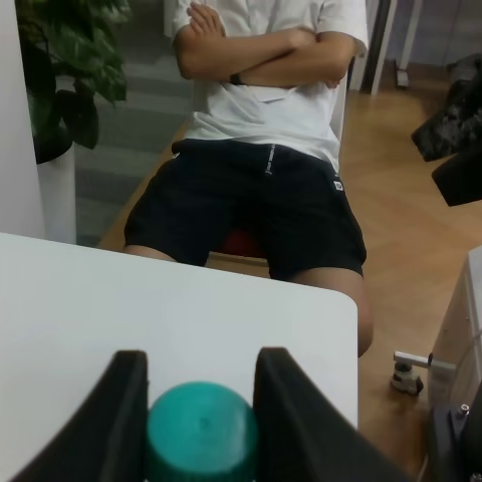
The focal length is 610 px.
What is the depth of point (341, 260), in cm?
97.9
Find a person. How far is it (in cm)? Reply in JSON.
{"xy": [259, 151], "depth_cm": 110.4}
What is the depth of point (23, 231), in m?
1.135
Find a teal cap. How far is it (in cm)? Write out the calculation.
Position in the image: (201, 435)
Edges: (147, 431), (257, 431)
Apparent size = 257 - 147 = 110 px
Actual size ≈ 2.0 cm
Depth = focal length * actual size / apparent size = 610 * 2.0 / 110 = 11.1 cm
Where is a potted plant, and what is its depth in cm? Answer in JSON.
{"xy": [80, 115], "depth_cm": 144.8}
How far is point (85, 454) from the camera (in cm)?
8.4
